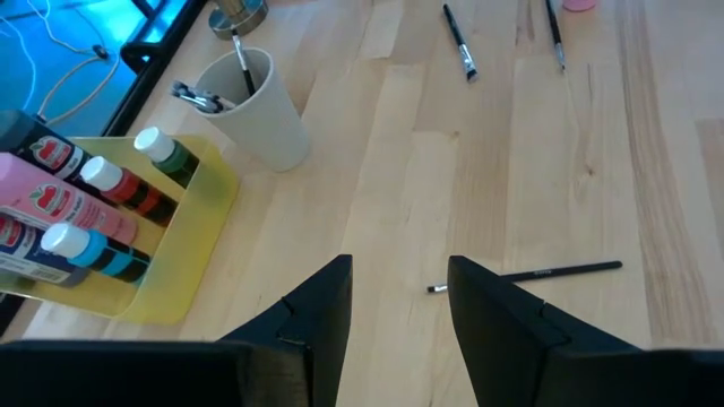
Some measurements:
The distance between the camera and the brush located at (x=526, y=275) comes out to 27.7 centimetres.
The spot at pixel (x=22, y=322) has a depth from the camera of 41.1 centimetres.
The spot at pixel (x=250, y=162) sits 42.7 centimetres from the camera.
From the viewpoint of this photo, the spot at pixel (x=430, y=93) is 39.5 centimetres away.
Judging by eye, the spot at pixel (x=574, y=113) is 33.3 centimetres from the camera.
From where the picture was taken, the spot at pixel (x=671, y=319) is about 24.1 centimetres away.
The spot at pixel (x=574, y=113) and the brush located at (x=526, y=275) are 16.4 centimetres apart.
